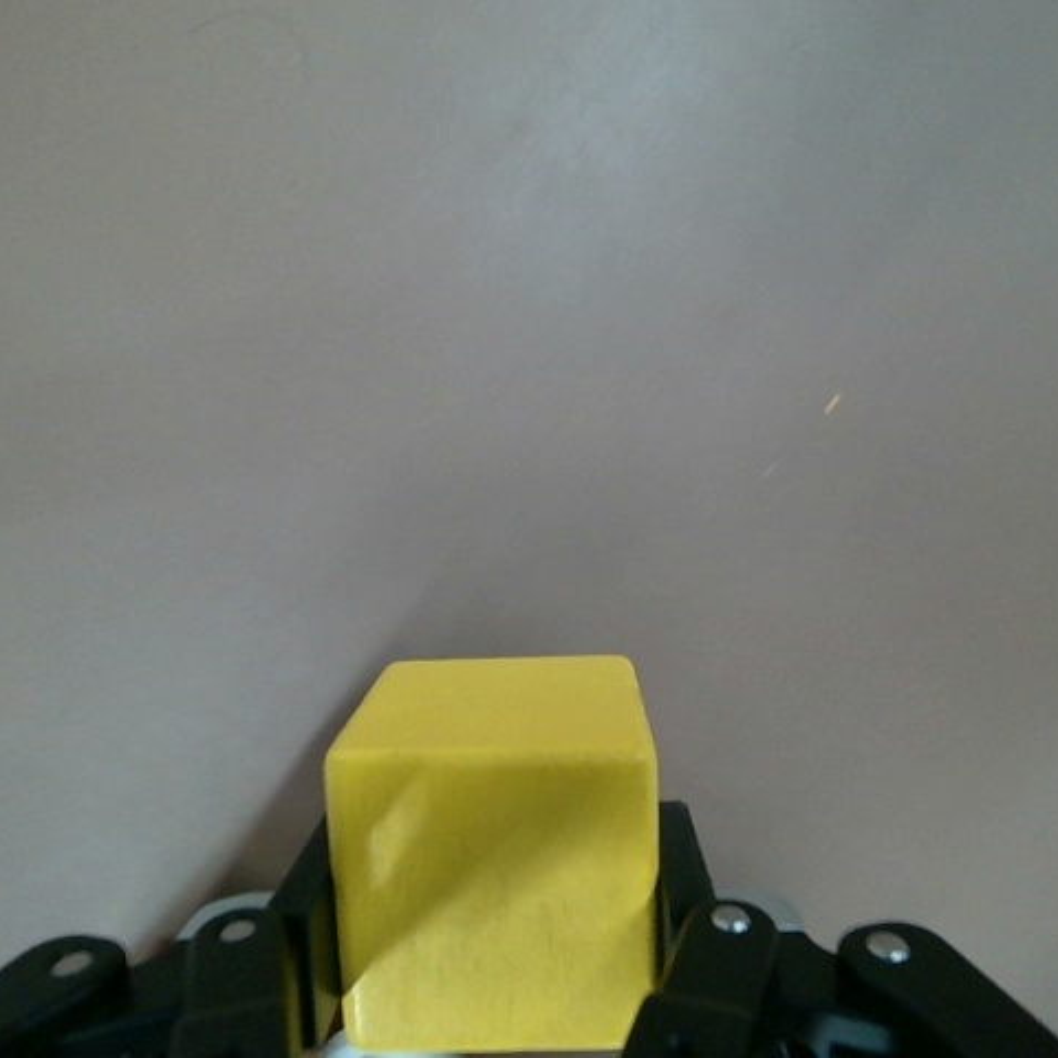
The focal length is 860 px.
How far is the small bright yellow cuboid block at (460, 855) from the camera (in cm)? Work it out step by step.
Actual span ≈ 4.8 cm
Opposite edges: (333, 858), (657, 851)
Span in the image = √((657 − 333)² + (858 − 851)²) = 324 px
Distance from the camera = focal length × actual span / span in the image = 860 × 4.8 / 324 = 12.7 cm
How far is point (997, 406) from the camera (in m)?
0.427
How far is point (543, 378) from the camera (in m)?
0.418
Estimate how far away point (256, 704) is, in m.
0.446
